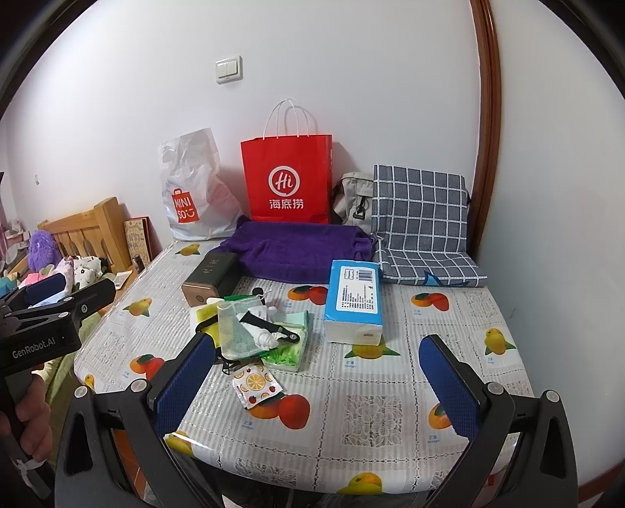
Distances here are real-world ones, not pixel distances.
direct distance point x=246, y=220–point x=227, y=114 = 361 mm
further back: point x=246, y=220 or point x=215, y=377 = Point x=246, y=220
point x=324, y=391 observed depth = 307 mm
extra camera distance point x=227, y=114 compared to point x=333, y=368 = 282 mm
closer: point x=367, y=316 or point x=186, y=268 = Point x=367, y=316
